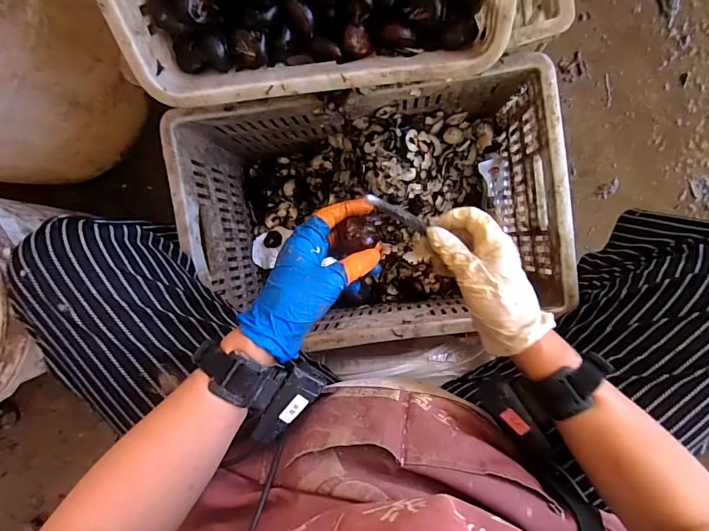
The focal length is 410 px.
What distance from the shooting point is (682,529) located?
261 mm

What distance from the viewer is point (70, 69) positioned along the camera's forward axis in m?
0.565

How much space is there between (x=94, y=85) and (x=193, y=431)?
555 mm

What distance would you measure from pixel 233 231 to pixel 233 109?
19.9 centimetres

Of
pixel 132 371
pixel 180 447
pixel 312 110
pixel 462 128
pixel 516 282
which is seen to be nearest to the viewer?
pixel 180 447

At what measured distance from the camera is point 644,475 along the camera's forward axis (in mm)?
283

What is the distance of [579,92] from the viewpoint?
718 millimetres

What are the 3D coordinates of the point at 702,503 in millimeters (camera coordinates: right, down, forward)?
(234, 160, 264)

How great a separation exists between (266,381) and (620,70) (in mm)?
792

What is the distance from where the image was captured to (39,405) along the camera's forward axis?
0.840m

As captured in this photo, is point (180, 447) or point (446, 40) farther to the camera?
point (446, 40)

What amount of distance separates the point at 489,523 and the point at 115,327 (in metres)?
0.348

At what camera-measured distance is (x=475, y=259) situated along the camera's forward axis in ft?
1.137

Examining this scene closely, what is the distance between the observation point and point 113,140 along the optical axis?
2.344 ft

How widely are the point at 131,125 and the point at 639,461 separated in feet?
2.758

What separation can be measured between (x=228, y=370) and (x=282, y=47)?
0.316 m

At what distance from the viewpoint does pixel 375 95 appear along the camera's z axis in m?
0.490

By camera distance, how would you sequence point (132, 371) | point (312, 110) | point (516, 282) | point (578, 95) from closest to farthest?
point (516, 282), point (132, 371), point (312, 110), point (578, 95)

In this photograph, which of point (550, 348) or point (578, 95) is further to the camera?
point (578, 95)

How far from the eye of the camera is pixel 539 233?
534 mm

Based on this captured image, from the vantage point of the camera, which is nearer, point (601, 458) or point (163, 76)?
point (601, 458)

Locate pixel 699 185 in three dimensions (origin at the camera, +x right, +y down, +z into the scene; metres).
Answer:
(0.618, -0.144, 0.709)

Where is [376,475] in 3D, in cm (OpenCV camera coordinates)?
(1.7, 16.4, 31.7)
